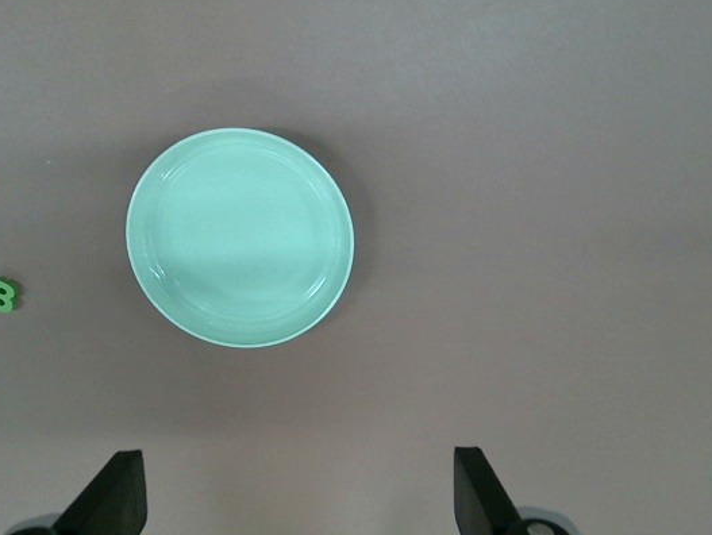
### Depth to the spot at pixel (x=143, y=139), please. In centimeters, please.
44.5

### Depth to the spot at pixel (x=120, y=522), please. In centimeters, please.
13.0

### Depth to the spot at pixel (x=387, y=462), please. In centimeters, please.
55.8

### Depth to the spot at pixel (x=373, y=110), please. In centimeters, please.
44.3

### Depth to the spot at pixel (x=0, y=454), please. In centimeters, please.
54.5

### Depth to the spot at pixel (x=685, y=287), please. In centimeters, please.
50.0

